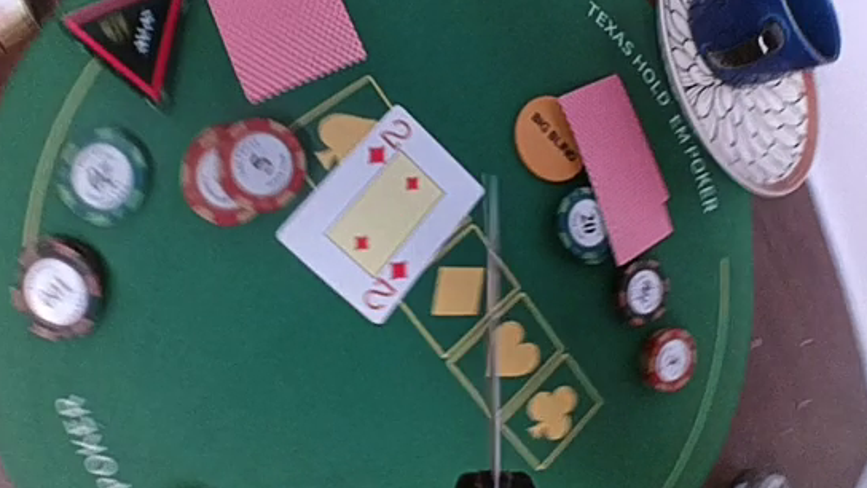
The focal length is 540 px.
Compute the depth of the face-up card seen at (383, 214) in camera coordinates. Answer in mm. 252mm.
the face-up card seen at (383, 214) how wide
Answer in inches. 3.4in.
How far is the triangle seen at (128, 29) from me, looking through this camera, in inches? 7.6in.
